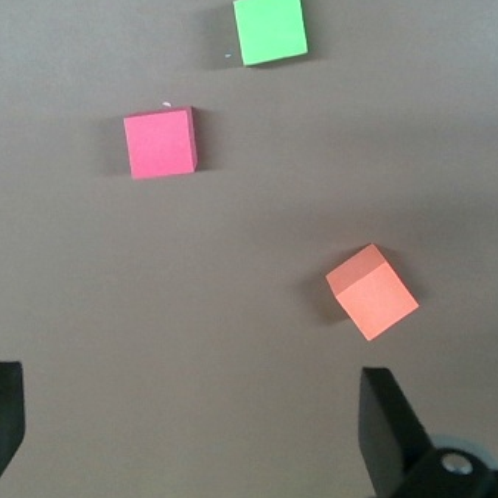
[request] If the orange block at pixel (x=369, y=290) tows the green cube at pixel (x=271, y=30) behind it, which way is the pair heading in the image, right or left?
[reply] right
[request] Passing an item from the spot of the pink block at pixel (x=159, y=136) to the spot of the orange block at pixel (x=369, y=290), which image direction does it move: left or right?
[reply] right
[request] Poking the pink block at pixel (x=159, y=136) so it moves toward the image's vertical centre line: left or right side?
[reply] left
